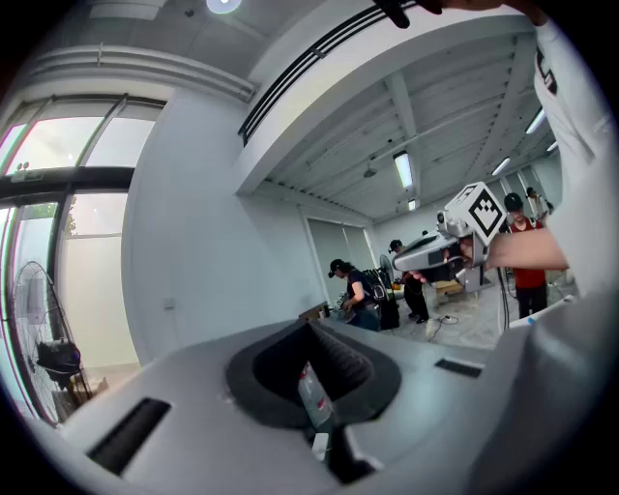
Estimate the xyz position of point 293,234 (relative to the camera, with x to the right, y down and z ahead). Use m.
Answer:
(-0.199, -0.185, 2.111)

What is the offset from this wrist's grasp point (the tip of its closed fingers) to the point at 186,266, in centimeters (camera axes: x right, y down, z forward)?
(-104.1, 11.2, 92.3)

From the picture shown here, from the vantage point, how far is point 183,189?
1.138 meters

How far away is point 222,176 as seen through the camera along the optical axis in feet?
4.968

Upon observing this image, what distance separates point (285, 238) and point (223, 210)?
86.4 centimetres

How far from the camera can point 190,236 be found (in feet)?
3.665

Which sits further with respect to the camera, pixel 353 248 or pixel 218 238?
pixel 353 248

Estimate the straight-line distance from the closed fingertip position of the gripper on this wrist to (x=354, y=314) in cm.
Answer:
182.9

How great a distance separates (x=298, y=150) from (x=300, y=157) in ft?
0.375

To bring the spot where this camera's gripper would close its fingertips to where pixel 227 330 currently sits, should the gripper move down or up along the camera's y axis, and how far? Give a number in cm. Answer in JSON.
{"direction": "down", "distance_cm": 69.3}

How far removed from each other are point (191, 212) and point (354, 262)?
3319 millimetres

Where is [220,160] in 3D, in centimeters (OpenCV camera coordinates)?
(-109.9, -109.0, 152.5)

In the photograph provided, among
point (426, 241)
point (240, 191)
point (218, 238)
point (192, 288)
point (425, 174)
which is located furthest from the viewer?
point (425, 174)

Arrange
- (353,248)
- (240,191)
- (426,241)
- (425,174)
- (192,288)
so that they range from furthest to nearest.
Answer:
(353,248) > (425,174) > (240,191) > (192,288) > (426,241)

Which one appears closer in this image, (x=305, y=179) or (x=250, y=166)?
(x=250, y=166)

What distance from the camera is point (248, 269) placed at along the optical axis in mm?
1454

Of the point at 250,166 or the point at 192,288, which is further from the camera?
the point at 250,166

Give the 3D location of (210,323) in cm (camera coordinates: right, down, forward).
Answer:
(-82.6, 65.3, 102.9)

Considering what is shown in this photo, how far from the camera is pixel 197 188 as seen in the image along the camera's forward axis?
1.260m

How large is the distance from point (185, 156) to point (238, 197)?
80.8 centimetres

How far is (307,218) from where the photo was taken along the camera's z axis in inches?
100.05

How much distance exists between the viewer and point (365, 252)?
13.914 feet

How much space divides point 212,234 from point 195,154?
1.043m

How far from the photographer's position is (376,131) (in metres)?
1.392

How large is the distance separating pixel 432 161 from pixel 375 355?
3.510m

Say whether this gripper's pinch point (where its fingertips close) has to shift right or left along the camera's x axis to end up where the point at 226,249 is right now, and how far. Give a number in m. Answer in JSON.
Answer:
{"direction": "left", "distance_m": 0.809}

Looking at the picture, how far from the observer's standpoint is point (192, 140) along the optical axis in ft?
4.200
